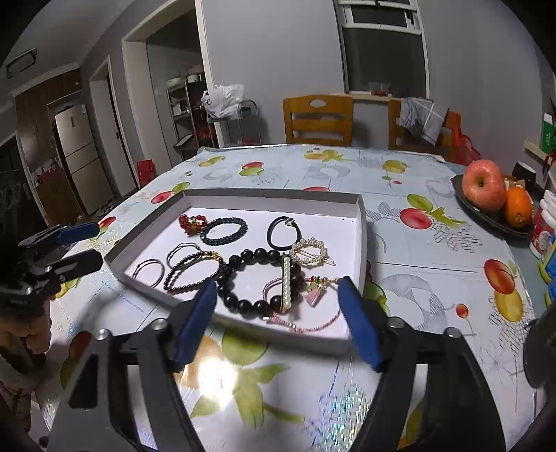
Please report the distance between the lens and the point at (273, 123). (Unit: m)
1.322
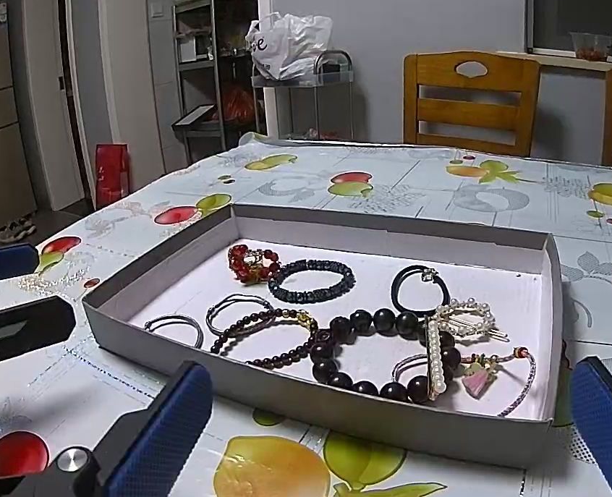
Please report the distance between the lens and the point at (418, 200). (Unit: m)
0.498
